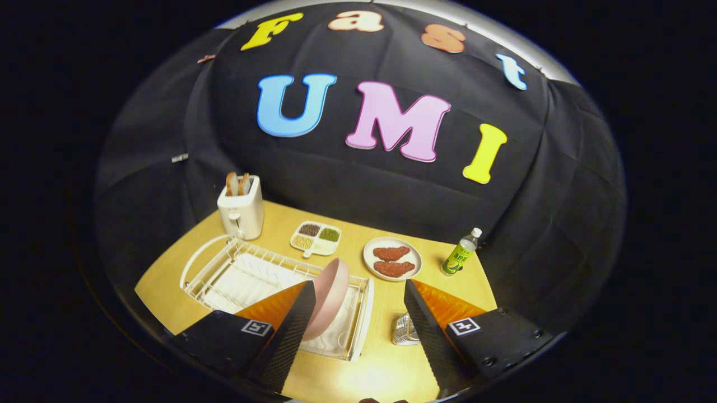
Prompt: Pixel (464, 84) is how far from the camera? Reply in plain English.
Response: The distance between the lens and pixel (464, 84) is 481 millimeters.

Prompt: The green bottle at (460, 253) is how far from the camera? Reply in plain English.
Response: The distance between the lens and the green bottle at (460, 253) is 488 millimeters.

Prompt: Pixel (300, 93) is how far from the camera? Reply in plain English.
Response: The distance between the lens and pixel (300, 93) is 533 millimeters.

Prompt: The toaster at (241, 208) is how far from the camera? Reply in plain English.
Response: The distance between the lens and the toaster at (241, 208) is 455 millimeters.

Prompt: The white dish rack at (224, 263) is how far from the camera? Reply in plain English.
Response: The distance between the lens and the white dish rack at (224, 263) is 407 millimeters.

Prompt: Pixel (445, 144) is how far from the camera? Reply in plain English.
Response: The distance between the lens and pixel (445, 144) is 630 millimeters.

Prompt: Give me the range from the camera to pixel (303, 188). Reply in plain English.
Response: The estimated depth of pixel (303, 188) from the camera is 745 millimeters.

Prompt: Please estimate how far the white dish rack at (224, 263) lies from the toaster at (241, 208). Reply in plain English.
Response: The distance of the white dish rack at (224, 263) from the toaster at (241, 208) is about 203 millimeters.

